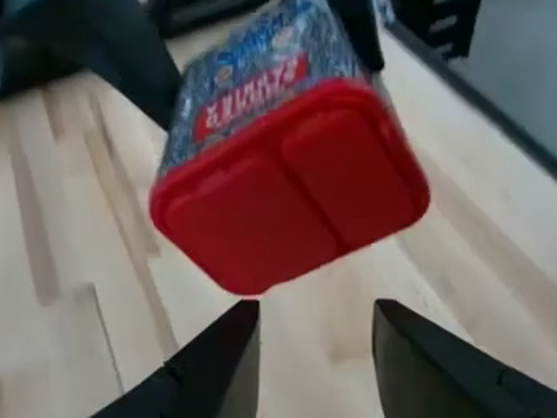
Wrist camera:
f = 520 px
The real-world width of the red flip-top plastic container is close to 0.064m.
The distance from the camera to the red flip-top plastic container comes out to 0.123m.
